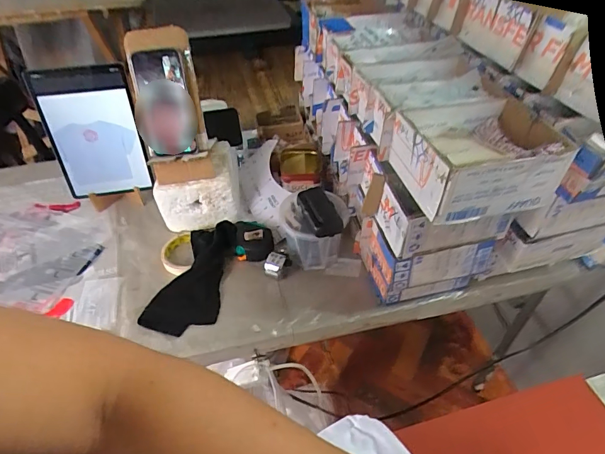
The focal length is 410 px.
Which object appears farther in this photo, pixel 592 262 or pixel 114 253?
pixel 114 253

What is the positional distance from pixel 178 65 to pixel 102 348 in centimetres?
51.0

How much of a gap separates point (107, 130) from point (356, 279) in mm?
553

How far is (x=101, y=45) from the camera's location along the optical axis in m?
2.286

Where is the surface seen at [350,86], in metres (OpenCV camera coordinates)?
(0.074, -0.214, 0.626)

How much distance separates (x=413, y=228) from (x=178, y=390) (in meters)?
0.331

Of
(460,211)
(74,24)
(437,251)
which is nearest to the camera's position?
(460,211)

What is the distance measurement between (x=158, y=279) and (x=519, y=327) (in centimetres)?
83.7

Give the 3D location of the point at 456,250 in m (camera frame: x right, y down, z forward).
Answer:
(0.211, 0.032, 0.560)

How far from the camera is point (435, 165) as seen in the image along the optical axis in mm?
422

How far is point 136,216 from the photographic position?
34.13 inches

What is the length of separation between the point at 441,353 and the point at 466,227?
1109mm

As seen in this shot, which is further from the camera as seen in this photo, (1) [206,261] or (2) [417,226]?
(1) [206,261]

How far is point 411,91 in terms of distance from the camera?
1.791ft

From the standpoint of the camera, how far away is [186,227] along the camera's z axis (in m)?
0.811

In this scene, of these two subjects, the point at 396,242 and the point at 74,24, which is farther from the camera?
the point at 74,24

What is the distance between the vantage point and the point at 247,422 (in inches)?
11.19

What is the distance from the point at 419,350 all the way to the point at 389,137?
3.775 ft

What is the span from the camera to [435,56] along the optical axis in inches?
23.51

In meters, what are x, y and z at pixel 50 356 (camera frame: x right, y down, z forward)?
(-0.151, 0.077, 0.244)

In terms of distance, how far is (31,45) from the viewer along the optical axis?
220.8 cm

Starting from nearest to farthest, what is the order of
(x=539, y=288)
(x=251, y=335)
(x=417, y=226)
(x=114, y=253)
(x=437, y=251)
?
(x=417, y=226) → (x=437, y=251) → (x=251, y=335) → (x=539, y=288) → (x=114, y=253)

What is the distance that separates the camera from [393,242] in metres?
0.550
